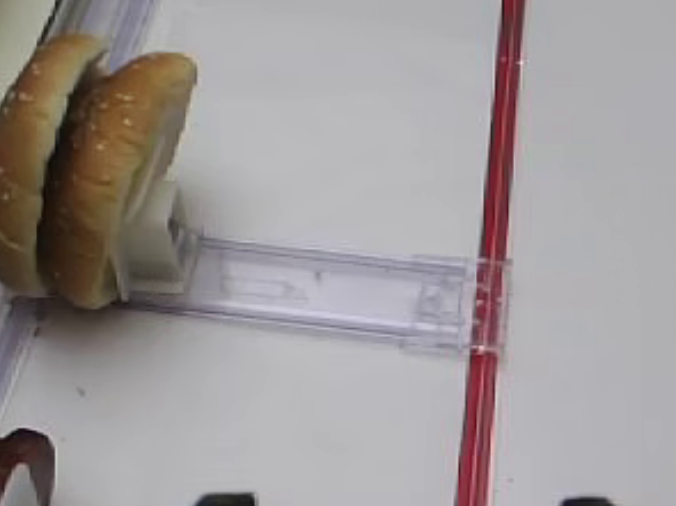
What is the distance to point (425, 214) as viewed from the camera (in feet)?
1.38

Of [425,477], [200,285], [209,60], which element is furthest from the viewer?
[209,60]

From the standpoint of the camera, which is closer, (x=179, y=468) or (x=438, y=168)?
(x=179, y=468)

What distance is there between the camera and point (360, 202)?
16.70 inches

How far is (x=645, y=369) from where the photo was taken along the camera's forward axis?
37.8 cm

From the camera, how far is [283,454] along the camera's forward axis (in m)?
0.36

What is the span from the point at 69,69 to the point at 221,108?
10.7 centimetres

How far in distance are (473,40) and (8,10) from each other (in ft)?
0.65

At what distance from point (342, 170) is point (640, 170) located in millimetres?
116

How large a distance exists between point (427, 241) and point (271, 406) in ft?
0.29

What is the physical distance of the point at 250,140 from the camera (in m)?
0.45

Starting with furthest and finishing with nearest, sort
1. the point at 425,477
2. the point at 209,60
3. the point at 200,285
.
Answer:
the point at 209,60 > the point at 200,285 > the point at 425,477

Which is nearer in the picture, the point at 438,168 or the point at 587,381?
the point at 587,381

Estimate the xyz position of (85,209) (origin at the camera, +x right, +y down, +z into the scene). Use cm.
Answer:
(-7.6, -1.3, 34.6)

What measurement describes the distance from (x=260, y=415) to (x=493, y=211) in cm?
12.0

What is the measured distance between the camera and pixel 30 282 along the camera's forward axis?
1.196ft

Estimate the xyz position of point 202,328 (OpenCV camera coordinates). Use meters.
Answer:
(-0.047, 0.026, 0.393)

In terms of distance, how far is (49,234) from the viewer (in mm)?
353

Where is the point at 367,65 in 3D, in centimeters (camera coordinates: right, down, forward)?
(1.3, -7.9, 47.0)

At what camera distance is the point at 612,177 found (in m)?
0.43

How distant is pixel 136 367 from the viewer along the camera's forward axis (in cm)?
38.3

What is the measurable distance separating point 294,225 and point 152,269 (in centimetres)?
6.1

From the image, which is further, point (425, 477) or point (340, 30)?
point (340, 30)
